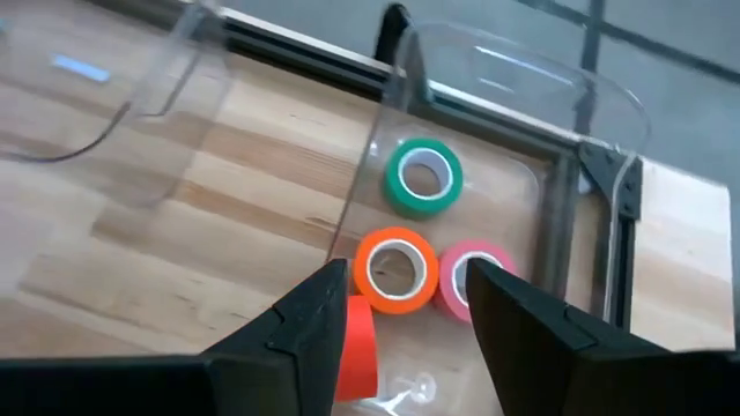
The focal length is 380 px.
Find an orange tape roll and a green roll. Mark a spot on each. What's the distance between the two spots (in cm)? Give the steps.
Orange tape roll: at (399, 238), depth: about 27.1 cm
Green roll: at (424, 151), depth: about 29.7 cm
Gap across the image: about 7.0 cm
Depth gap = 29.7 - 27.1 = 2.6 cm
Straight-line distance = sqrt(gap across the image^2 + depth gap^2) = sqrt(7.0^2 + 2.6^2) = 7.5 cm
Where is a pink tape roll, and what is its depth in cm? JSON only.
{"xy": [471, 249], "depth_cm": 27.9}
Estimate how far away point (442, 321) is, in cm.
28.3
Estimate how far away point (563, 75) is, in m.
0.258
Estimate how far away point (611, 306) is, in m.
0.295
